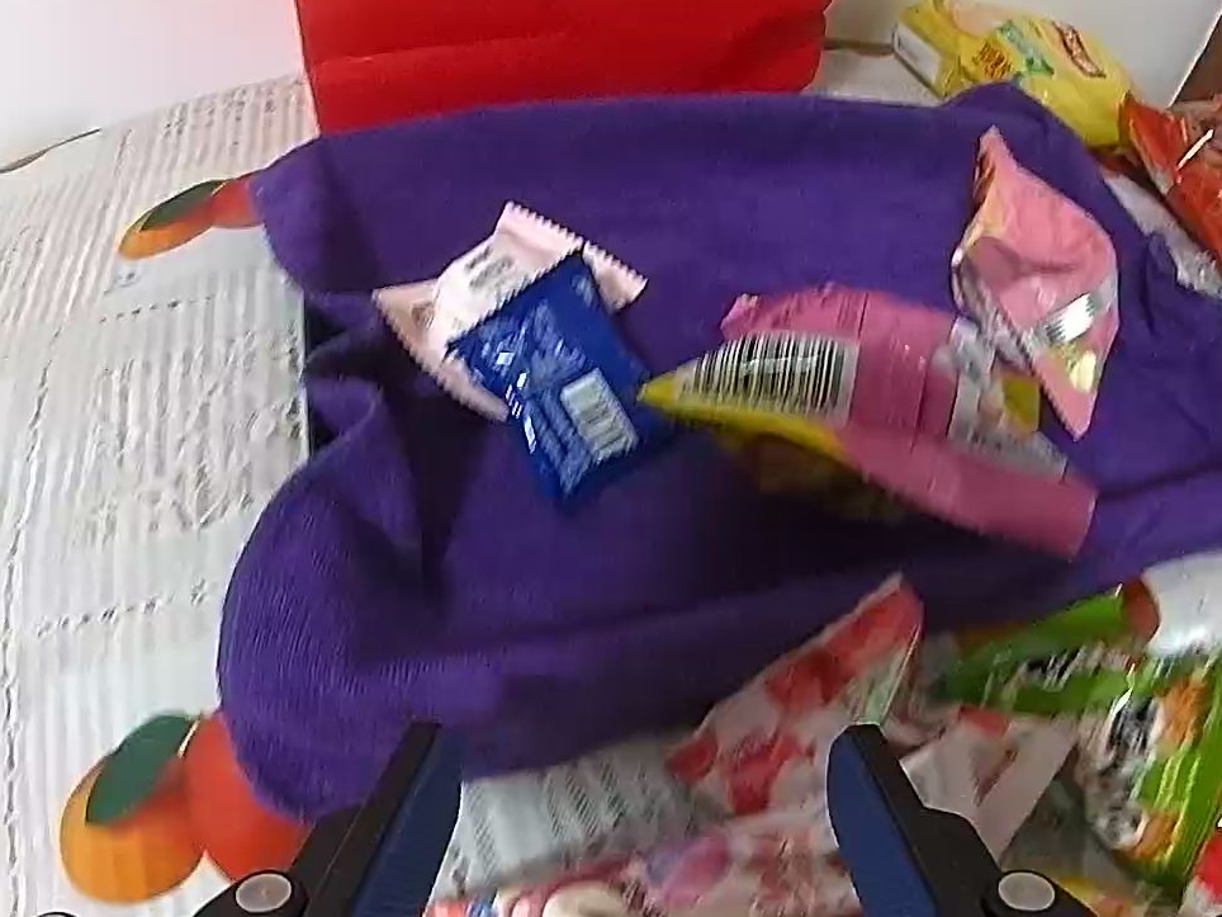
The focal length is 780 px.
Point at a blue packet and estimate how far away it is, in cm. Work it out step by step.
Pixel: (546, 349)
Endpoints: (512, 295), (626, 469)
Size in pixels = sqrt((626 - 512)^2 + (469 - 295)^2) = 208 px
Physical size ≈ 5.9 cm
Distance = focal length * physical size / size in pixels = 780 * 5.9 / 208 = 22.1 cm
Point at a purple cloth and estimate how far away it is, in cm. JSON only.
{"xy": [413, 578], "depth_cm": 18.2}
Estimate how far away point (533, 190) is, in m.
0.26
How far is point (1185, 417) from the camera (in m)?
0.26
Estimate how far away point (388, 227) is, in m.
0.24
